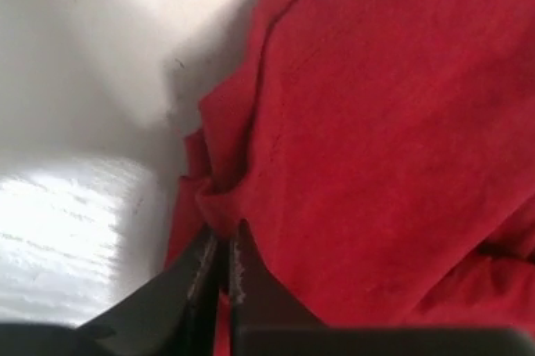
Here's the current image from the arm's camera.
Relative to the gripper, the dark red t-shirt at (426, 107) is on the right.
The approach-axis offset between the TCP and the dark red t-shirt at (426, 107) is 6 centimeters.
